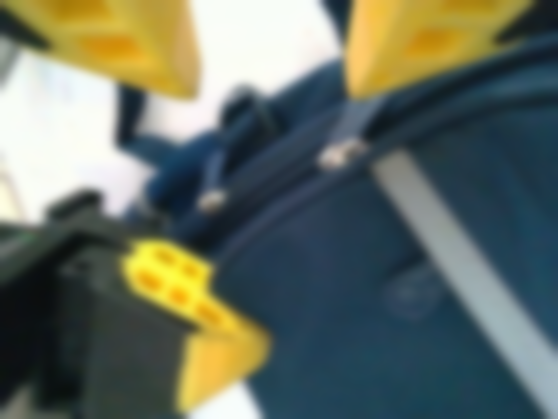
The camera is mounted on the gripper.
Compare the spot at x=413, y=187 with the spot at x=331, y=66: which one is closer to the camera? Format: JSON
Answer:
{"estimate": "spot at x=413, y=187"}
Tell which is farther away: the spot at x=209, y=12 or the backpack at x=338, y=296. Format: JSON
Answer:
{"estimate": "spot at x=209, y=12"}
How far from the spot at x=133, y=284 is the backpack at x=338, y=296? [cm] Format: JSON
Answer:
{"estimate_cm": 7.0}
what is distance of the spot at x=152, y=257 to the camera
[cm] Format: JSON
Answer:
{"estimate_cm": 12.9}
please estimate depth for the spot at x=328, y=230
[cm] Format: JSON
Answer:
{"estimate_cm": 11.5}
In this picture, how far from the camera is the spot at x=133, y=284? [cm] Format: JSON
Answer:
{"estimate_cm": 11.4}
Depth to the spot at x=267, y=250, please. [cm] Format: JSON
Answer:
{"estimate_cm": 12.6}
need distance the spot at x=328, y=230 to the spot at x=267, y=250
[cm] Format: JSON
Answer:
{"estimate_cm": 2.5}
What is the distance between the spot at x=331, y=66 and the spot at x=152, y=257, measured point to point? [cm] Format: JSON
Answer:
{"estimate_cm": 12.0}
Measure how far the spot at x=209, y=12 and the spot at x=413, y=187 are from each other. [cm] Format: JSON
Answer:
{"estimate_cm": 19.6}
